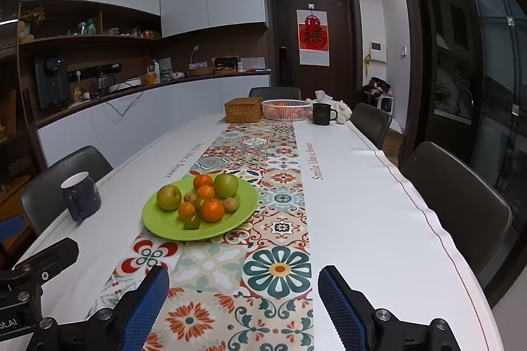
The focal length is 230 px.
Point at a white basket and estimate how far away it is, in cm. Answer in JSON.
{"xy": [280, 110], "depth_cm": 98.6}
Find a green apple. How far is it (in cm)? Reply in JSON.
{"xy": [169, 194], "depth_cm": 40.0}
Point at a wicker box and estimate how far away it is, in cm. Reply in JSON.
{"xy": [241, 110], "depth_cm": 99.1}
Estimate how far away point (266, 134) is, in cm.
82.6
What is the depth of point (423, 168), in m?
0.438
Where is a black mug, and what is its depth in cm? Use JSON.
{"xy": [81, 196], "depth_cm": 40.5}
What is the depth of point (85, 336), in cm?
5.7
